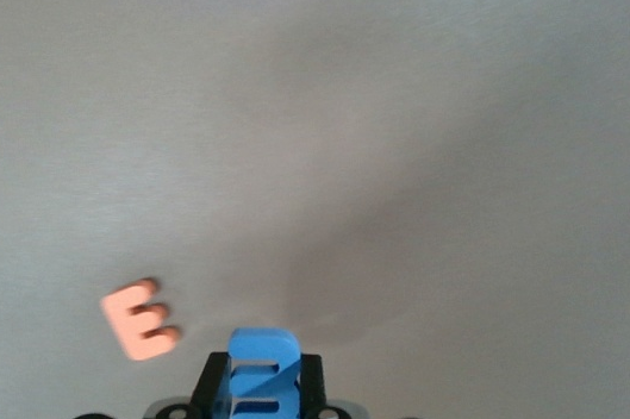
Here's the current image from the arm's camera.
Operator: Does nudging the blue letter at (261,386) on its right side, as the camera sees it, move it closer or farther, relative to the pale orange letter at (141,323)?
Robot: Closer.
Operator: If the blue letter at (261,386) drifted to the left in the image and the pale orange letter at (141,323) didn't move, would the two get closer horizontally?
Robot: Yes.
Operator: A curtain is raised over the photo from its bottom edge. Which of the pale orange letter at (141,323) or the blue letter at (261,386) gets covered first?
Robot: The blue letter.
